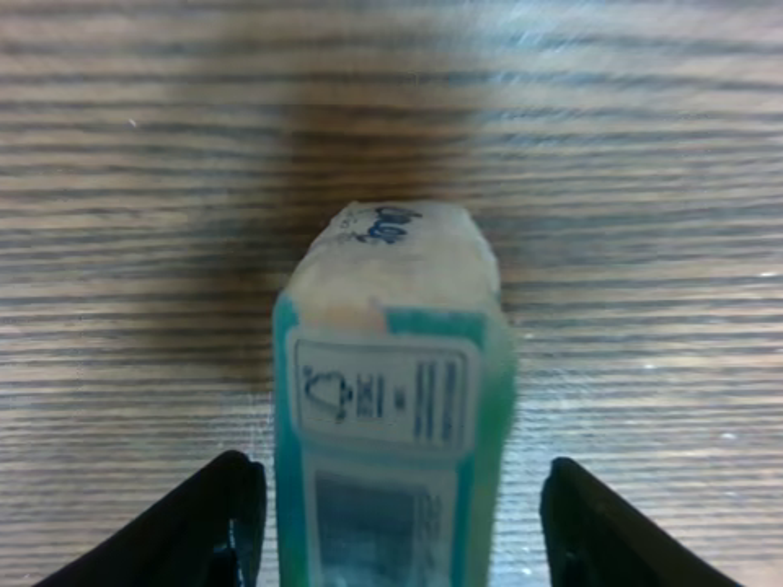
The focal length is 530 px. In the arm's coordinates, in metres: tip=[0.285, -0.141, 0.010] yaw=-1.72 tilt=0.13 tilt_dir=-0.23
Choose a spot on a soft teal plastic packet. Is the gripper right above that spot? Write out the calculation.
Soft teal plastic packet: at (393, 356)
Going straight down, the gripper lands at: (392, 423)
Error right in the image ≈ 0.000 m
Error up in the image ≈ 0.036 m
Image right, in the arm's axes = (cos(yaw), sin(yaw)) = (cos(-1.72), sin(-1.72)) = (-0.149, -0.989)
Image up, in the arm's axes = (-sin(yaw), cos(yaw)) = (0.989, -0.149)
Move = error right * image right + error up * image up = 0.000 * (-0.149, -0.989) + 0.036 * (0.989, -0.149) = (0.036, -0.005) m
New position = tip + move = (0.285, -0.141) + (0.036, -0.005) = (0.321, -0.146) m
Distance to move = sqrt(0.036^2 + (-0.005)^2) = 0.036 m
Lined up (within 0.02 m)? 0.036 >= 0.02, so no
